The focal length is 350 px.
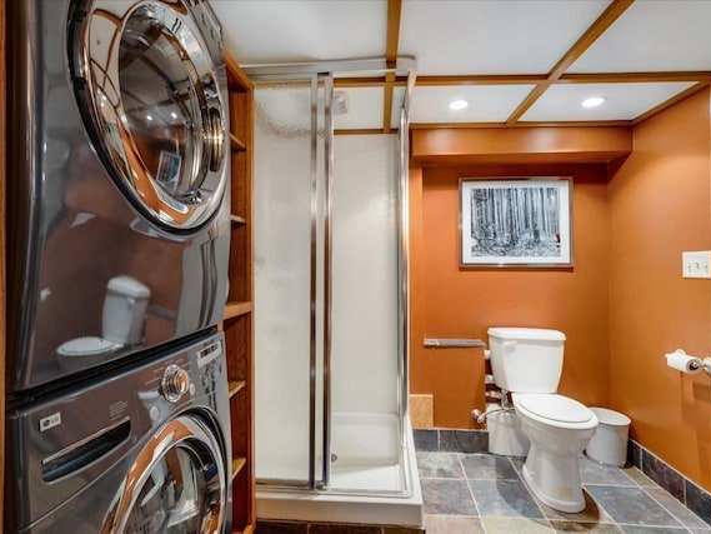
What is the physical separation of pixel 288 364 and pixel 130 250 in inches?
43.5

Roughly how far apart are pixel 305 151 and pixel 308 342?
2.91ft

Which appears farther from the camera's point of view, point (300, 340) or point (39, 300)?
point (300, 340)

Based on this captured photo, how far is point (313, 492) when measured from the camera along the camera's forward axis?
1.51 metres

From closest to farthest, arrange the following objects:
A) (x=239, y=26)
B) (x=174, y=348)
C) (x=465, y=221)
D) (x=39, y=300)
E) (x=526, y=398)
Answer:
1. (x=39, y=300)
2. (x=174, y=348)
3. (x=239, y=26)
4. (x=526, y=398)
5. (x=465, y=221)

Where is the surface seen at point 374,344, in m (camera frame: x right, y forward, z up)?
(0.14, 2.43, -0.54)

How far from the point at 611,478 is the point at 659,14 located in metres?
2.40

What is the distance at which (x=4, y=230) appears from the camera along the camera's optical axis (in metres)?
0.46

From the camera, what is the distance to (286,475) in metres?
1.57

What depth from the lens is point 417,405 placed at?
7.93 feet

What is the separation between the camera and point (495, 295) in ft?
8.09

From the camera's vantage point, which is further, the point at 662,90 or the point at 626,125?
the point at 626,125

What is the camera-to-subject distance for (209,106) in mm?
974

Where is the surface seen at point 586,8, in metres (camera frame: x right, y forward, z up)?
(0.83, 1.21, 0.93)

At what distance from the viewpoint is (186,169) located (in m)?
0.90

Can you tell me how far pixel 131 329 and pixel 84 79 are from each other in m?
0.41

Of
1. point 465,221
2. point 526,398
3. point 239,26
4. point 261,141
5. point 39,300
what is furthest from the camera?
point 465,221

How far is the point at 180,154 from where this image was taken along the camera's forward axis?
0.88m

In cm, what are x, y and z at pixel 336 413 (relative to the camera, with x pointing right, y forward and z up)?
(-12, 238, -100)

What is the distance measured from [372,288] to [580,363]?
5.19 feet

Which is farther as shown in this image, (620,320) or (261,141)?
(620,320)

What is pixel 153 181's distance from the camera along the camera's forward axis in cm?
69

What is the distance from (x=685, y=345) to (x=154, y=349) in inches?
97.8
